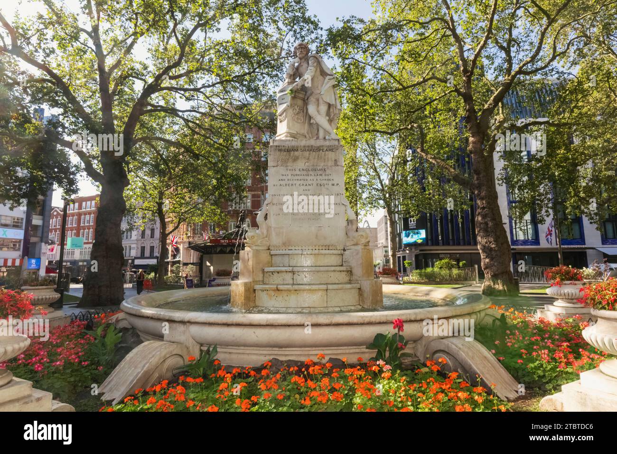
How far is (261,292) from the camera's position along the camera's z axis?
7.12 m

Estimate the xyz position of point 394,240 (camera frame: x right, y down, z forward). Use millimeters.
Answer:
(9239, 1451, 35875)

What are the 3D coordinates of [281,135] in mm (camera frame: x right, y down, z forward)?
(-756, -2531, 9266)

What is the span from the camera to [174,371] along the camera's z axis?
4.76 metres

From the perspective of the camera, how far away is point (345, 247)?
27.0ft

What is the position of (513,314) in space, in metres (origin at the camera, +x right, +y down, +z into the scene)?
(4.88, 2.09, 7.97)

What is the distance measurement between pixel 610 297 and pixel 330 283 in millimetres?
4732

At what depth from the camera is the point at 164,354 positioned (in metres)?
4.68

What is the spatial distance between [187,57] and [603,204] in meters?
26.4

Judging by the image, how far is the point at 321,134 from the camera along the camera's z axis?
9266 millimetres

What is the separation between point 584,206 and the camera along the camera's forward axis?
812 inches

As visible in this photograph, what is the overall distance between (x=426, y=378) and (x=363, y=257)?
3.46 meters

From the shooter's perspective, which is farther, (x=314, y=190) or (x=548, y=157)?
(x=548, y=157)

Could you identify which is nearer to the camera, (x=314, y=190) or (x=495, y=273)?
(x=314, y=190)

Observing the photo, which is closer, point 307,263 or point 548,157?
point 307,263

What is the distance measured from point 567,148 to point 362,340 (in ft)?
69.0

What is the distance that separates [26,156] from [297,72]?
13643 mm

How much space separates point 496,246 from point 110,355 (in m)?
17.1

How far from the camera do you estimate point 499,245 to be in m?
16.8

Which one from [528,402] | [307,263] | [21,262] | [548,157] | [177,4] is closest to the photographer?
[528,402]

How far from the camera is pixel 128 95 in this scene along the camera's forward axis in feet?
66.9

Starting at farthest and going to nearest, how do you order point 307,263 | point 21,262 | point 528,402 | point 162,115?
point 21,262 → point 162,115 → point 307,263 → point 528,402

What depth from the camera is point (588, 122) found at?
18.8 m
